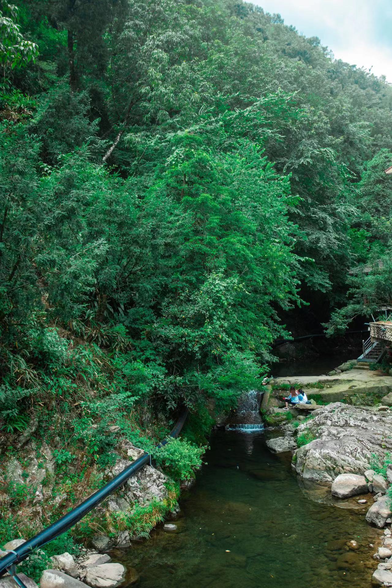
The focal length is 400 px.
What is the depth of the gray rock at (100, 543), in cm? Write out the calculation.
Opposite edges: (91, 543), (112, 543)
Physical size ≈ 30.2 cm
Size in the image = 112 - 91 = 21 px
Distance from the camera = focal length * physical size / size in the image = 400 * 30.2 / 21 = 575.2 cm
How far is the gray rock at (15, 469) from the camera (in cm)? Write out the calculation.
Opposite edges: (15, 459), (15, 483)
Physical size ≈ 34.3 cm
Size in the image = 483 - 459 = 24 px
Distance from the camera = focal length * physical size / size in the image = 400 * 34.3 / 24 = 571.7 cm
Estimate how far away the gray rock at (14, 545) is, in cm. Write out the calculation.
Opposite edges: (4, 549), (24, 539)
Physical size ≈ 26.6 cm
Size in the image = sqrt((24 - 4)^2 + (549 - 539)^2) = 22 px
Distance from the camera = focal length * physical size / size in the image = 400 * 26.6 / 22 = 483.6 cm
